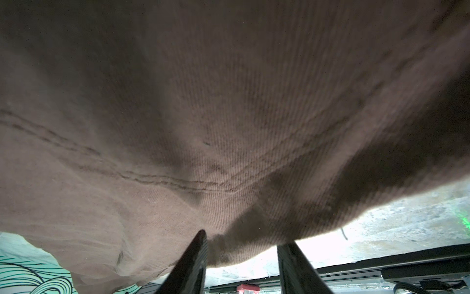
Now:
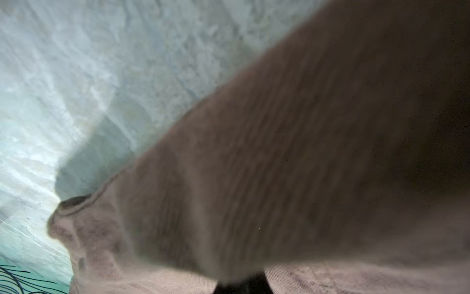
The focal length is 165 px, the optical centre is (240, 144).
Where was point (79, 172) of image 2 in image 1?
out of view
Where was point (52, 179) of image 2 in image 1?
out of view
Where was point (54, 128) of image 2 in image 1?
out of view
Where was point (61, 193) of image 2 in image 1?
out of view
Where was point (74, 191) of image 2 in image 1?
out of view
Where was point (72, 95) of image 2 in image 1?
out of view
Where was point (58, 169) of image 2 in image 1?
out of view
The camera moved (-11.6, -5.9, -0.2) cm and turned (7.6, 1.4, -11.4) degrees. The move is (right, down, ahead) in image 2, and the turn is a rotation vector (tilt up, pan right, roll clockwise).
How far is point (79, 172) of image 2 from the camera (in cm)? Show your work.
In image 1: out of view, so can't triangulate
Estimated depth: about 10.1 cm
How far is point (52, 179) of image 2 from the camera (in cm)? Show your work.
In image 1: out of view, so can't triangulate
Estimated depth: about 11.4 cm
